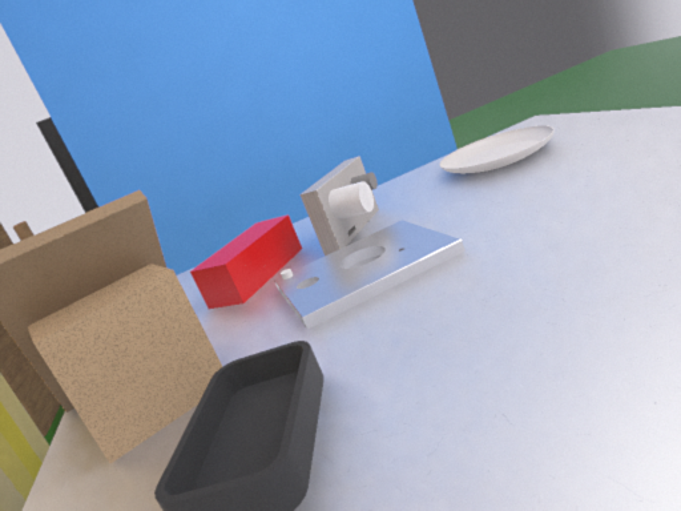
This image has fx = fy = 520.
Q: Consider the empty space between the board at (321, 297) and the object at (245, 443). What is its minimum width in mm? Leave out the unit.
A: 65
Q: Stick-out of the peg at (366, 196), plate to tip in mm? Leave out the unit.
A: 37
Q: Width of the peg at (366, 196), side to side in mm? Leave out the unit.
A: 33
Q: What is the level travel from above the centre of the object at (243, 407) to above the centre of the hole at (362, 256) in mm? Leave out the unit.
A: 231
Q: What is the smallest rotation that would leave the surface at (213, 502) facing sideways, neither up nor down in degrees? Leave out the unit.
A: 0
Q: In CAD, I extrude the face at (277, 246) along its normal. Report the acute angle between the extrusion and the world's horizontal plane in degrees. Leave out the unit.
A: 0
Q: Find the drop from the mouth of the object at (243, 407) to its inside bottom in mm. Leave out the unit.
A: 19
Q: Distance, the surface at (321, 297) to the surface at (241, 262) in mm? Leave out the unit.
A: 134
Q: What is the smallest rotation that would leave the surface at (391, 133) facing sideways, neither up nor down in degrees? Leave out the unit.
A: 0
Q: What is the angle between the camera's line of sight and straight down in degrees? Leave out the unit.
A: 72
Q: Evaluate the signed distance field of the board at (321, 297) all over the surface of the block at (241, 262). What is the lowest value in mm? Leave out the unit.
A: 31
